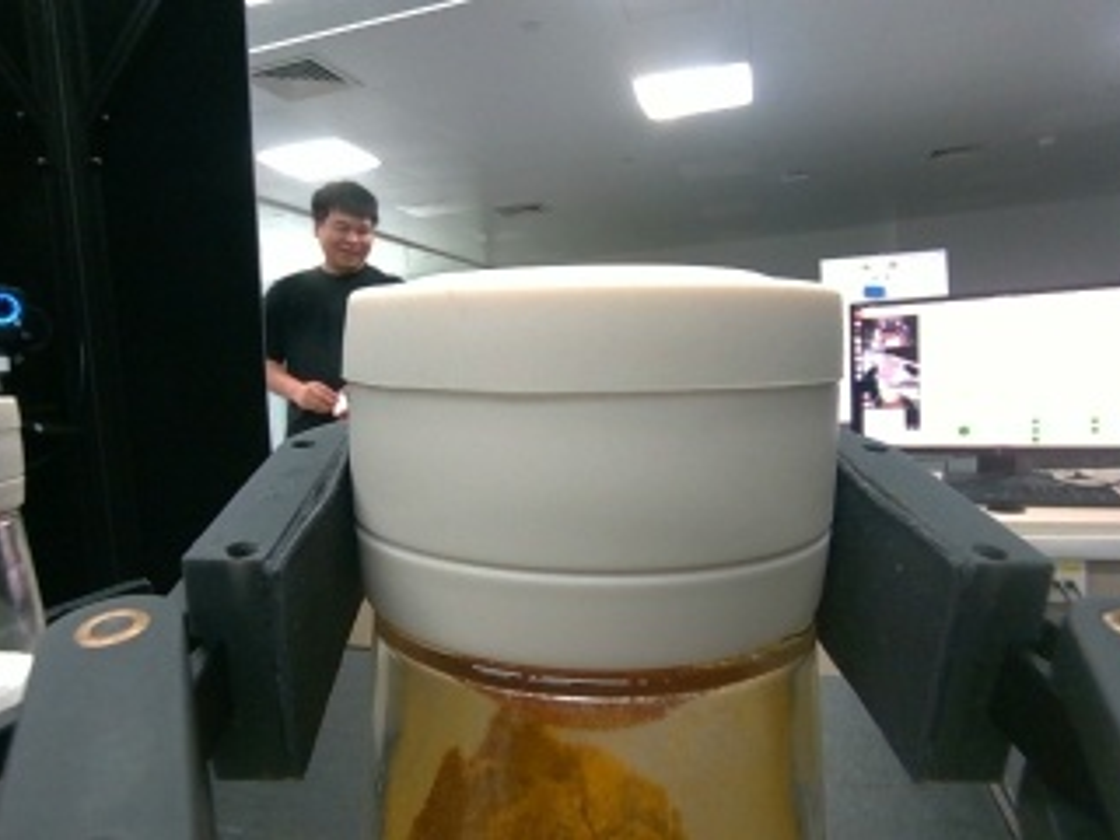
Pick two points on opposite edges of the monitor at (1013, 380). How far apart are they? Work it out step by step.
True size: about 31.4 cm
Edge pixels: (1008, 296), (1018, 453)
Size in the image = sqrt((1018 - 1008)^2 + (453 - 296)^2) = 157 px
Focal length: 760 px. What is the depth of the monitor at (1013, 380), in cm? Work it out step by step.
Distance from the camera = focal length * true size / size in the image = 760 * 31.4 / 157 = 152.0 cm
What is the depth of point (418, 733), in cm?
8.3
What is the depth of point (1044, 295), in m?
1.49
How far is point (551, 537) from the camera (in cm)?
7.3
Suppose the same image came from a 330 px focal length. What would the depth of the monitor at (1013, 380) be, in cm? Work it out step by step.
Distance from the camera = focal length * true size / size in the image = 330 * 31.4 / 157 = 66.0 cm
